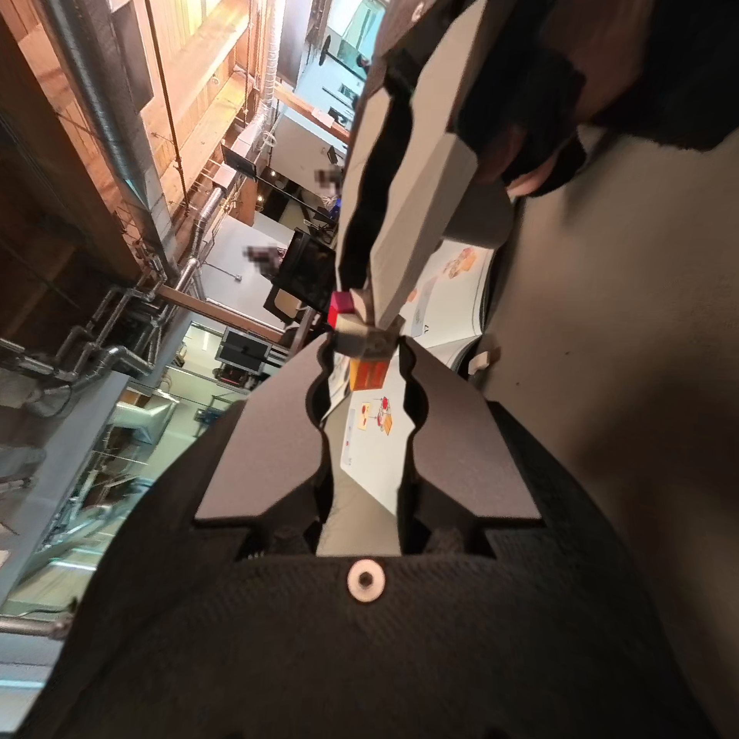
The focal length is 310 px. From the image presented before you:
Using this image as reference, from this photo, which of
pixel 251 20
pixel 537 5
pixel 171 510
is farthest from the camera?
pixel 251 20

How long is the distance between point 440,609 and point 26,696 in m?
5.641

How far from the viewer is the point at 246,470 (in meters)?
0.073

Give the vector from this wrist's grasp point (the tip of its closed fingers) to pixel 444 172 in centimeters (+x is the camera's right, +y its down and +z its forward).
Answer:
(2.3, -4.7, -5.5)

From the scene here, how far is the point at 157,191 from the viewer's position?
3.453 m

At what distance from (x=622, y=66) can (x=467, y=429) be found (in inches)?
6.36

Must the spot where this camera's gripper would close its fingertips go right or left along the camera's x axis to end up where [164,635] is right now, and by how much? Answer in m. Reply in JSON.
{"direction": "left", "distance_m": 0.029}

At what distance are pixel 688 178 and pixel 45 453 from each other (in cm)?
562.6

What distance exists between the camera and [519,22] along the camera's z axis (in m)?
0.085

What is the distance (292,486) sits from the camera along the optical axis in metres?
0.069

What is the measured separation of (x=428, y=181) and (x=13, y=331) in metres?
4.567

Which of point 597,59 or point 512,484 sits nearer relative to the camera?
point 512,484

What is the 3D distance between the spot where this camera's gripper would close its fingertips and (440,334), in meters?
0.099

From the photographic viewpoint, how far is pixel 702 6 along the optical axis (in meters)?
0.112

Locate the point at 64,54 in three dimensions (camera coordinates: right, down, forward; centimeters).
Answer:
(-201.0, -207.9, 204.6)

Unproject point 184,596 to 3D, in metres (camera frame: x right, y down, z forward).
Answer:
(-0.030, 0.037, 0.051)

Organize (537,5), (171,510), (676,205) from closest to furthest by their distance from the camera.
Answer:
(171,510)
(537,5)
(676,205)

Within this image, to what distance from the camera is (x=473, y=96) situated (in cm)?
8.9

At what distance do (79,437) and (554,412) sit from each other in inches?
213.84

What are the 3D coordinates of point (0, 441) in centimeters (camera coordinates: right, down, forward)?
(-410.8, 80.4, 345.2)

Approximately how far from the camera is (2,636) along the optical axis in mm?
3323

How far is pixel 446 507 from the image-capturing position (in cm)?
6.7

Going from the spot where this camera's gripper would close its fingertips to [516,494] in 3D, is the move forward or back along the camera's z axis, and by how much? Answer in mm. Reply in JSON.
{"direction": "back", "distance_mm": 84}

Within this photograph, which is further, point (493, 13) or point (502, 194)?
point (502, 194)

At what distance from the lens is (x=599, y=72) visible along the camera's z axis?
0.124m

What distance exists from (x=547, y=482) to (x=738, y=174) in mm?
124

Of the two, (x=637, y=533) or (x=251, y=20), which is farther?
(x=251, y=20)
